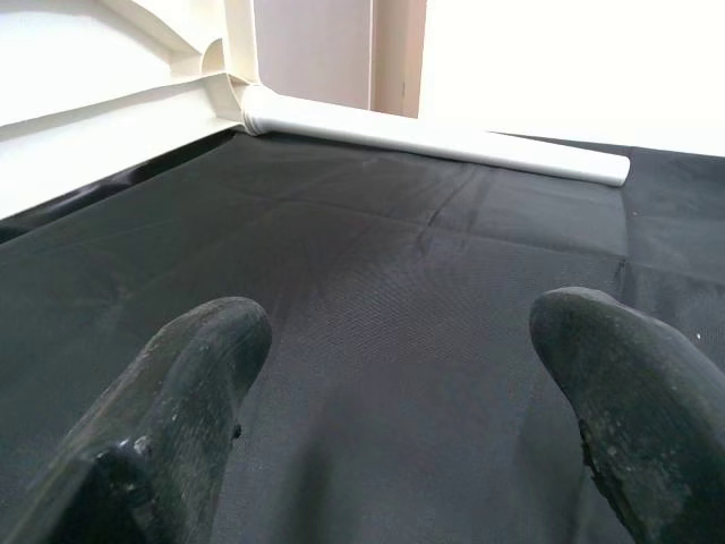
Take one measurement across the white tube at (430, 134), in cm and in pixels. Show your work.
True size ≈ 37.2 cm
Endpoints: (243, 107), (628, 163)
Size in pixels = √((628 - 243)² + (163 - 107)²) = 389 px
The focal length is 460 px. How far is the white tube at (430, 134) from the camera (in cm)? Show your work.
Depth = focal length × true size / size in pixels = 460 × 37.2 / 389 = 44.0 cm
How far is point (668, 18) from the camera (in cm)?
43.9
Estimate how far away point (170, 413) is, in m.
0.06
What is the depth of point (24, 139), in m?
0.29
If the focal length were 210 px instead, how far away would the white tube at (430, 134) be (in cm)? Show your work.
Depth = focal length × true size / size in pixels = 210 × 37.2 / 389 = 20.1 cm
